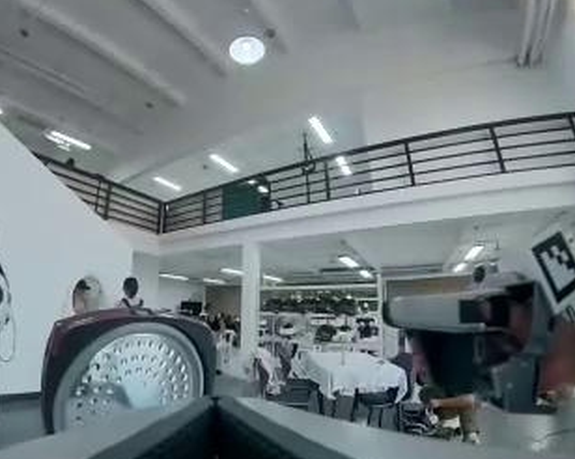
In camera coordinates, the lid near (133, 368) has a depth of 1 ft.
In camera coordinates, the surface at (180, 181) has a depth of 28 ft.
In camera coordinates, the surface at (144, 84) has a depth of 18 ft.
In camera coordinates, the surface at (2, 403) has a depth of 5 ft.
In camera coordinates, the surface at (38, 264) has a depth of 7 ft.
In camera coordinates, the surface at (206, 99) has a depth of 20 ft.
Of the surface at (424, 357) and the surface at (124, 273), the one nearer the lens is the surface at (424, 357).
